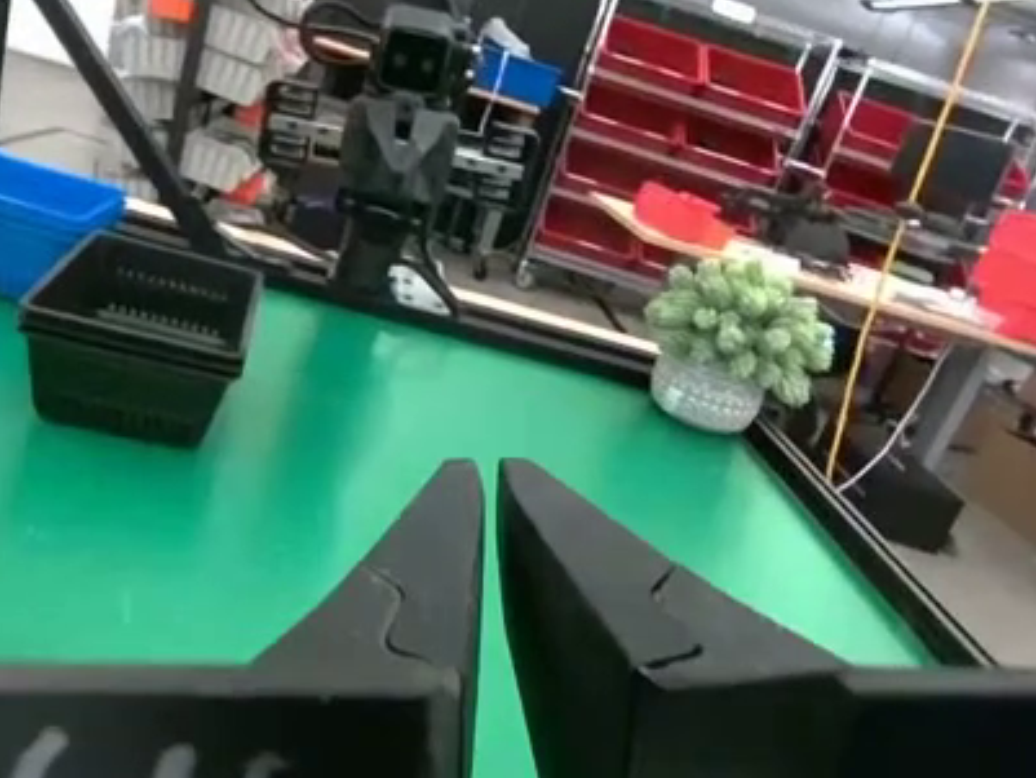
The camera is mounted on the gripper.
<question>The small green plant at x=729, y=316 — real length (centimeters)?</question>
<answer>~13.6cm.</answer>
<question>Estimate the camera's range to the black basket at x=184, y=306. Give it in centimeters.</question>
<answer>~54.8cm.</answer>
<question>Camera-wise, the small green plant at x=729, y=316 or the red basket at x=649, y=55, which is closer?</question>
<answer>The small green plant.</answer>
